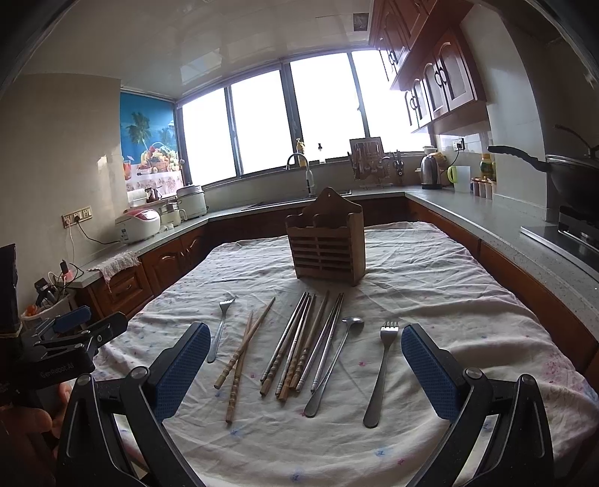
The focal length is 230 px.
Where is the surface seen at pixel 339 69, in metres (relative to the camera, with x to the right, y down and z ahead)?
(0.318, -1.672, 1.545)

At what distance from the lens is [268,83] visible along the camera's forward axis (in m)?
1.698

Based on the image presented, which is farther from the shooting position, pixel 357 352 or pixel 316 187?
pixel 316 187

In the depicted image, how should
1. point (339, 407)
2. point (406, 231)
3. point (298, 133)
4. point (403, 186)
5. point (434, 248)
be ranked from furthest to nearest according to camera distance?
point (298, 133) → point (403, 186) → point (406, 231) → point (434, 248) → point (339, 407)

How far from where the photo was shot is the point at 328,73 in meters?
1.578

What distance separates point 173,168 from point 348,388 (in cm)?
244.8

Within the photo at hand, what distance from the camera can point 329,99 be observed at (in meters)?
1.669

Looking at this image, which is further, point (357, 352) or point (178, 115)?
point (178, 115)

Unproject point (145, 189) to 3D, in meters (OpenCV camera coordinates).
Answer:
(-1.321, -0.556, 1.523)

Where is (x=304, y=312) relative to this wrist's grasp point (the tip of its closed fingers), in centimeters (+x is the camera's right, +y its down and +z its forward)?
(-0.1, 5.2, 22.3)

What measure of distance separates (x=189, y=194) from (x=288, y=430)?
6.291 ft

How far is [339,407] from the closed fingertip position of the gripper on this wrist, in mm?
126

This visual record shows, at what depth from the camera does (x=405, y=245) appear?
551 millimetres

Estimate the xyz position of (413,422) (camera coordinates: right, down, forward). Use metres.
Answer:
(0.096, 0.147, 0.148)

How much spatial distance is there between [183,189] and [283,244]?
1.459 metres

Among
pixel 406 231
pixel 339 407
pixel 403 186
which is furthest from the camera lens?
pixel 403 186

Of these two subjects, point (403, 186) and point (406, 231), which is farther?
point (403, 186)

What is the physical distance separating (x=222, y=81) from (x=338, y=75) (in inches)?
45.28

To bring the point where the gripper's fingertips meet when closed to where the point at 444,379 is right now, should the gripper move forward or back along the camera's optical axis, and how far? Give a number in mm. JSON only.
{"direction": "back", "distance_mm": 63}

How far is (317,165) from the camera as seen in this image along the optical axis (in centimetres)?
182.4

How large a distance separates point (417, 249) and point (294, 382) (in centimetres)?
43.7

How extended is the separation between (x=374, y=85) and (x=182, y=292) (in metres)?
2.102

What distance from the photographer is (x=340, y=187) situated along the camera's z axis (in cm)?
184.7

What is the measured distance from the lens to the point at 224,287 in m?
0.496

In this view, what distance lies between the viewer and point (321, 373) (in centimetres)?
23.4

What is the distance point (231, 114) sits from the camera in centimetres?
184.1

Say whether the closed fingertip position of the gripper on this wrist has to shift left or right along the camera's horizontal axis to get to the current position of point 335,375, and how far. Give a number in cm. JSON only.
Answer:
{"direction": "right", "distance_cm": 3.3}
